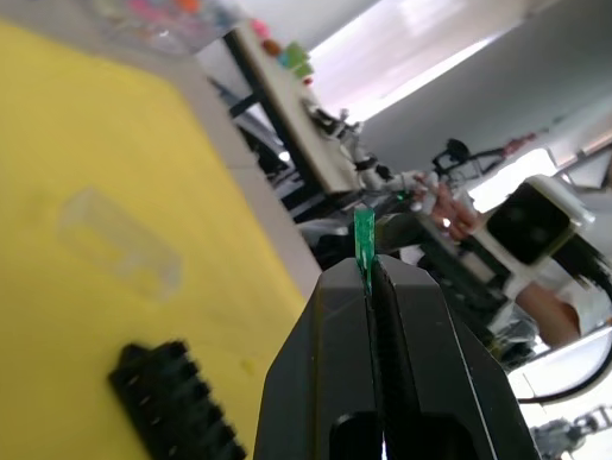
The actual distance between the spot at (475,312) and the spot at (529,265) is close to 4.2 cm.
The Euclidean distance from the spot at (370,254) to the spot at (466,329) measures 2.8 cm.
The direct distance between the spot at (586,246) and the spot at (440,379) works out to 24.8 cm.
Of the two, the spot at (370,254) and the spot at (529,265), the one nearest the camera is the spot at (370,254).
